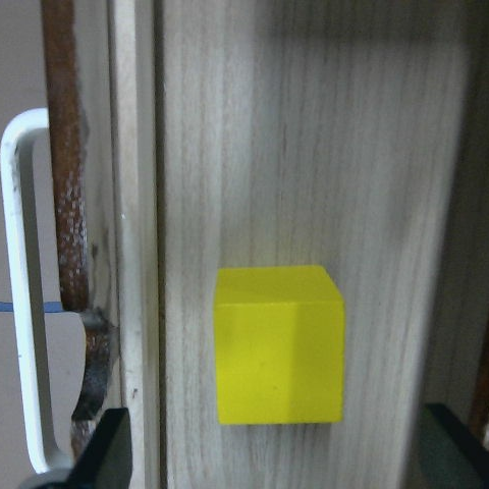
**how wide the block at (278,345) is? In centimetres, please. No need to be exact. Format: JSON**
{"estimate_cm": 5}

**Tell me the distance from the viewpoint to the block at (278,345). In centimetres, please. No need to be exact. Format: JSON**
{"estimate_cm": 18}

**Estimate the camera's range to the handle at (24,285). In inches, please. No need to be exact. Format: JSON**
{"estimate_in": 7}

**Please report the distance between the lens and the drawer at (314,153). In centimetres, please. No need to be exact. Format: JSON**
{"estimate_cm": 21}

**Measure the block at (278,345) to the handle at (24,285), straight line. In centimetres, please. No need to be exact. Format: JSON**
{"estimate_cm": 10}

